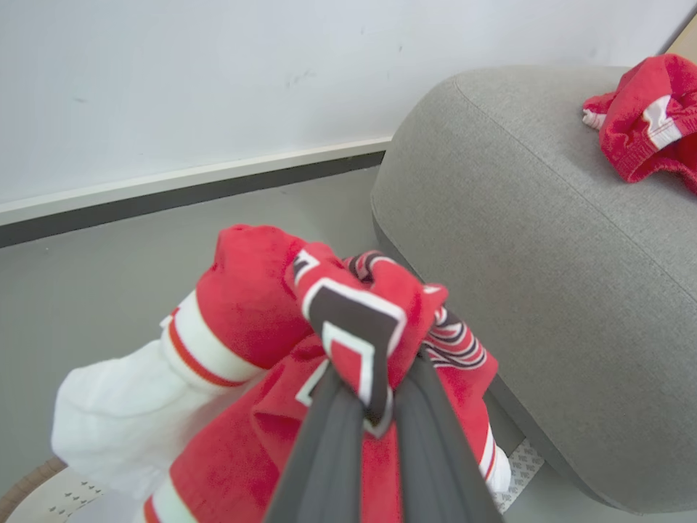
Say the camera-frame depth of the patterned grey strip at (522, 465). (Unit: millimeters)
482 millimeters
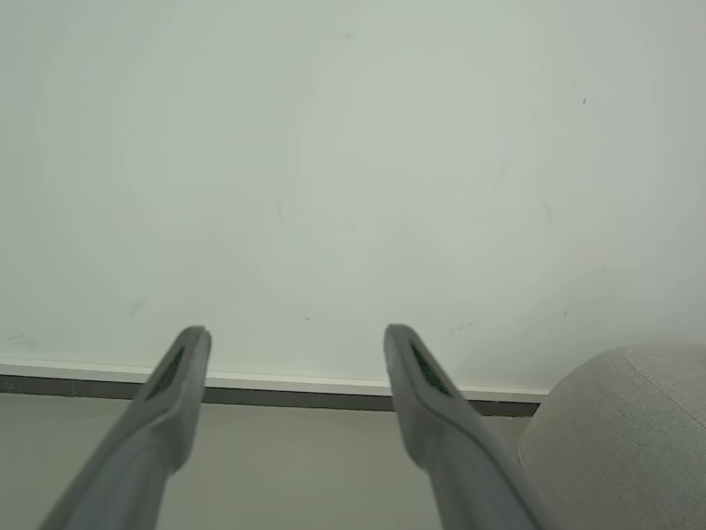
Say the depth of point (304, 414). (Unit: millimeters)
802 millimeters
